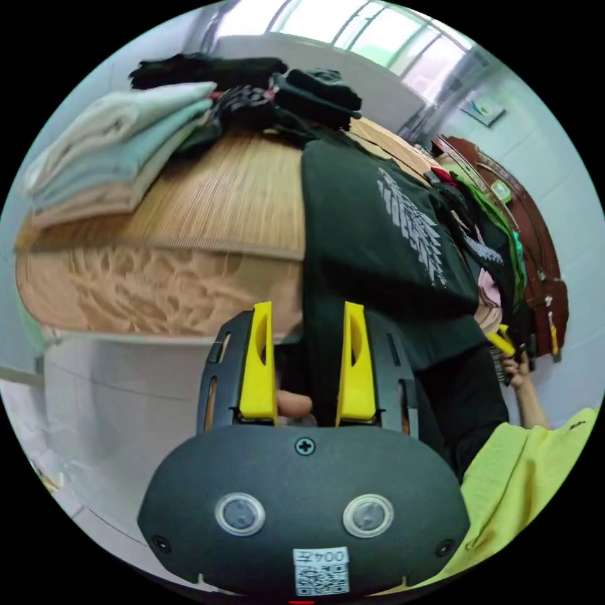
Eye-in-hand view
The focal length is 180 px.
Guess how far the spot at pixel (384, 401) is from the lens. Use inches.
approximately 2.5 inches

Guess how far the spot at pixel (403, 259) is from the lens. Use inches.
approximately 12.0 inches

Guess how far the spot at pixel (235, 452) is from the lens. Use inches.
approximately 1.7 inches

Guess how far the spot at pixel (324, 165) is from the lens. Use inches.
approximately 13.0 inches

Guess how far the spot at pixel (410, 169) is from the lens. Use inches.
approximately 27.0 inches

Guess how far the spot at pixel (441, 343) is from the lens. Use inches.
approximately 11.0 inches

